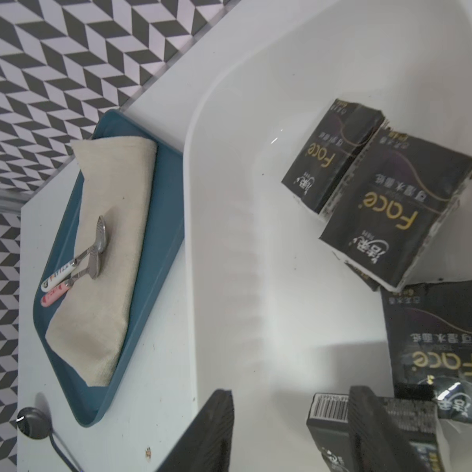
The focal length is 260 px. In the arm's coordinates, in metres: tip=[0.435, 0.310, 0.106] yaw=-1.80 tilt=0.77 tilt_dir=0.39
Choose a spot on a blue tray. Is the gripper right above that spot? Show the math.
Blue tray: at (90, 400)
Spot straight below the gripper: (342, 345)
Gap right in the image ≈ -0.308 m
Gap up in the image ≈ -0.094 m
Image right, in the arm's axes = (cos(yaw), sin(yaw)) = (cos(-1.80), sin(-1.80)) = (-0.227, -0.974)
Image up, in the arm's axes = (-sin(yaw), cos(yaw)) = (0.974, -0.227)
Move = gap right × image right + gap up × image up = -0.308 × (-0.227, -0.974) + (-0.094) × (0.974, -0.227) = (-0.022, 0.321) m
Target = tip + move = (0.435, 0.310) + (-0.022, 0.321) = (0.413, 0.631) m
Length of the move = √((-0.022)² + 0.321²) = 0.322 m
Lined up (within 0.02 m)? 0.322 ≥ 0.02, so no
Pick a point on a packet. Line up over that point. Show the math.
Packet: at (436, 315)
Spot straight below the gripper: (342, 345)
Gap right in the image ≈ 0.052 m
Gap up in the image ≈ 0.022 m
Image right, in the arm's axes = (cos(yaw), sin(yaw)) = (cos(-1.80), sin(-1.80)) = (-0.227, -0.974)
Image up, in the arm's axes = (-sin(yaw), cos(yaw)) = (0.974, -0.227)
Move = gap right × image right + gap up × image up = 0.052 × (-0.227, -0.974) + 0.022 × (0.974, -0.227) = (0.010, -0.056) m
Target = tip + move = (0.435, 0.310) + (0.010, -0.056) = (0.445, 0.254) m
Length of the move = √(0.010² + (-0.056)²) = 0.057 m
Already lined up (within 0.02 m)? 0.057 ≥ 0.02, so no
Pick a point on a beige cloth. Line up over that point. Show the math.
Beige cloth: at (87, 328)
Spot straight below the gripper: (342, 345)
Gap right in the image ≈ -0.296 m
Gap up in the image ≈ -0.014 m, ignoring height (the point only appears above the landing spot because of the viewpoint)
Image right, in the arm's axes = (cos(yaw), sin(yaw)) = (cos(-1.80), sin(-1.80)) = (-0.227, -0.974)
Image up, in the arm's axes = (-sin(yaw), cos(yaw)) = (0.974, -0.227)
Move = gap right × image right + gap up × image up = -0.296 × (-0.227, -0.974) + (-0.014) × (0.974, -0.227) = (0.054, 0.291) m
Target = tip + move = (0.435, 0.310) + (0.054, 0.291) = (0.489, 0.601) m
Length of the move = √(0.054² + 0.291²) = 0.296 m
Already lined up (within 0.02 m)? 0.296 ≥ 0.02, so no
